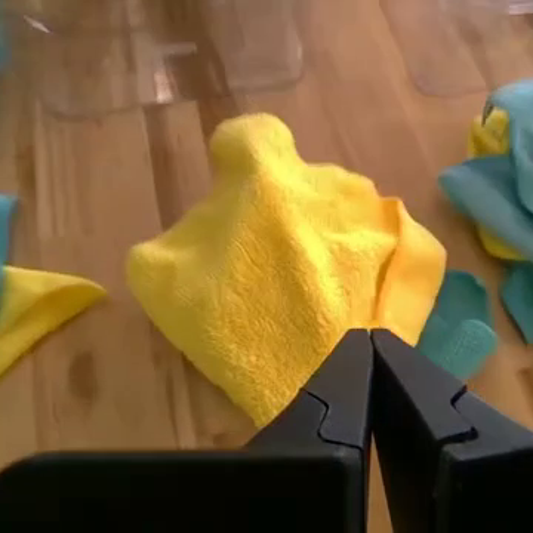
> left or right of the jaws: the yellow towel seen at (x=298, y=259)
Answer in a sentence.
The side of the gripper that the yellow towel seen at (x=298, y=259) is on is the left.
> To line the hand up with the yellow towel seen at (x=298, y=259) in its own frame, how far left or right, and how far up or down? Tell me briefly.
It's 2.8 cm left and 3.5 cm down.
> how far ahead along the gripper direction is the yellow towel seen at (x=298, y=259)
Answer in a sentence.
Moving straight along its axis, the tool tip reaches the level of the yellow towel seen at (x=298, y=259) after 15.9 cm.
